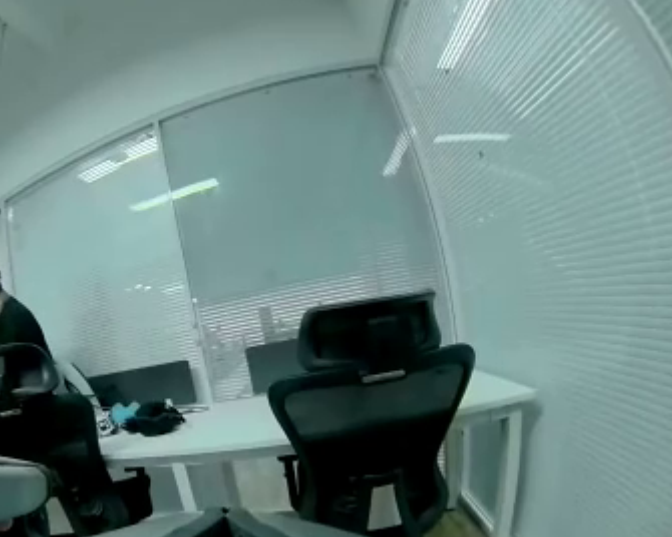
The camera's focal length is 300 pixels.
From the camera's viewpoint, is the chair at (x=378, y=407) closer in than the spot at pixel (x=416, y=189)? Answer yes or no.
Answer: yes
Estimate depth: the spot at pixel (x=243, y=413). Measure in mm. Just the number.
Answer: 1118
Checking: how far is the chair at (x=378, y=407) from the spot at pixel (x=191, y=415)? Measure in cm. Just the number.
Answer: 89.2
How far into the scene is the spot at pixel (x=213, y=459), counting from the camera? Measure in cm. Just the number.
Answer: 78.2
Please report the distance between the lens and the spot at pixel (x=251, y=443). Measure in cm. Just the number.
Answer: 81.2
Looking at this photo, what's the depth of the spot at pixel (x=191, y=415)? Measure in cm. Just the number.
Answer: 112.1
